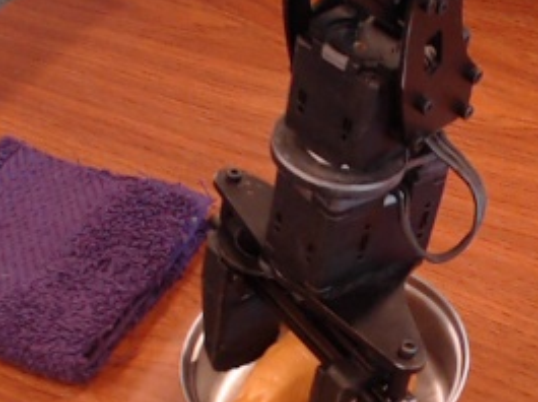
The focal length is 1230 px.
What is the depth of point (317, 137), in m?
0.343
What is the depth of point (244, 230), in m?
0.404
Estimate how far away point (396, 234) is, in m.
0.377
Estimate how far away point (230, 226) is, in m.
0.405
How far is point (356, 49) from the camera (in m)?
0.327
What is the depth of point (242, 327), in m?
0.426
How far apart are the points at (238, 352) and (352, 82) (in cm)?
13.9
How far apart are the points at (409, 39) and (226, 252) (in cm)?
12.1
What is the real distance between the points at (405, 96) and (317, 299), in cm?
7.6
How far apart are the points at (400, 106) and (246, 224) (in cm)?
8.4
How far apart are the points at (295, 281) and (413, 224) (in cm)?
4.0
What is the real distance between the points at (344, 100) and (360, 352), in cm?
8.1
